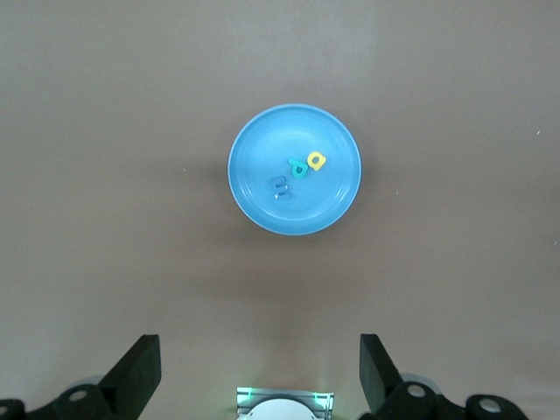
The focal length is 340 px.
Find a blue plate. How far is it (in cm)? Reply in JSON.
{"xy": [294, 166], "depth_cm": 51.0}
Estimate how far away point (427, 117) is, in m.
0.496
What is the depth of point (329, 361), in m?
0.645
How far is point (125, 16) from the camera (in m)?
0.459
